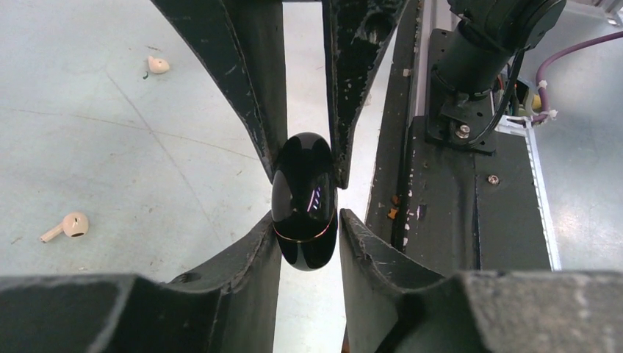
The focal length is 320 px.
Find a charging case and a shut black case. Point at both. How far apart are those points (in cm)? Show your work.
Charging case: pixel (305, 199), depth ~ 11.2 cm
Shut black case: pixel (305, 177), depth ~ 11.6 cm
Gap in the image plane ~ 0.8 cm
Depth gap = 11.6 - 11.2 = 0.4 cm
Straight-line distance = sqrt(gap in the image plane**2 + depth gap**2) = sqrt(0.8**2 + 0.4**2) = 0.9 cm
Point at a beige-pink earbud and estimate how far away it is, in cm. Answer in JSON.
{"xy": [69, 224], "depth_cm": 22.3}
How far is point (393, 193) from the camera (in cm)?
29.2
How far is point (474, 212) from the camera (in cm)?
27.3
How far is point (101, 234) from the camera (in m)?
0.233
